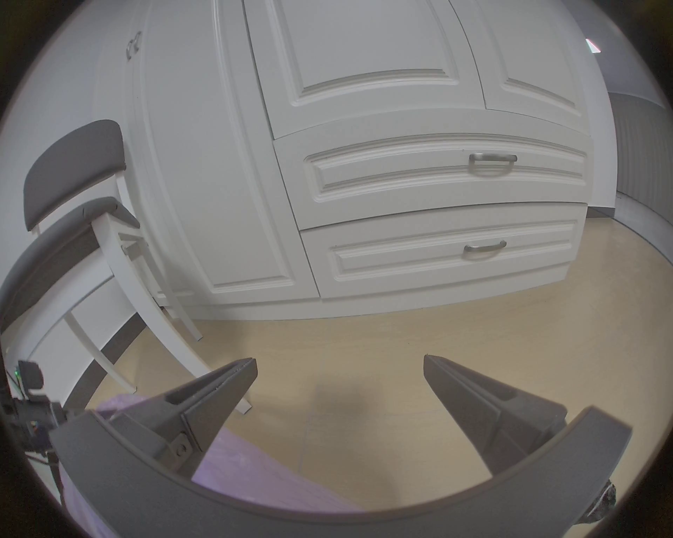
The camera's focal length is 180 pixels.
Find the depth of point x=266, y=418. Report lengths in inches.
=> 11.2 in
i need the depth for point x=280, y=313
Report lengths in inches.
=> 20.6 in
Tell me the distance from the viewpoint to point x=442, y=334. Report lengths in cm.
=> 37.1 cm
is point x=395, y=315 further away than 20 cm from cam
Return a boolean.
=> True
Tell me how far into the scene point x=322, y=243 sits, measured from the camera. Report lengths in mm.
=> 379 mm
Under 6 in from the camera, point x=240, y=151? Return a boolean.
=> False
